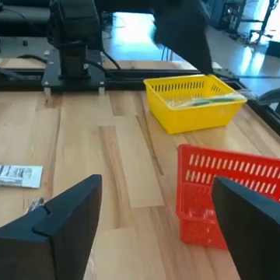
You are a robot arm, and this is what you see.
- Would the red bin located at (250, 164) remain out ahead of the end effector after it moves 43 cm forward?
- No
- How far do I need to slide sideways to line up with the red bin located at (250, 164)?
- Right 12.9 cm
